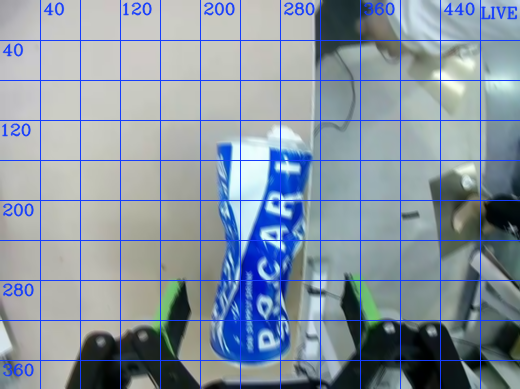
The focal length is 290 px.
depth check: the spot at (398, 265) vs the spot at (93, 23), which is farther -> the spot at (398, 265)
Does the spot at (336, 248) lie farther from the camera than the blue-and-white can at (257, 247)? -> yes
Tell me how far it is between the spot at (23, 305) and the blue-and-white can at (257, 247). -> 232 mm
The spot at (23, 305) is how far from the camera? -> 193 mm
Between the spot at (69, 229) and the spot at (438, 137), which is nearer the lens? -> the spot at (69, 229)
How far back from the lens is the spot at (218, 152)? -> 138 mm
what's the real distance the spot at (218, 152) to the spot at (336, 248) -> 1038 mm
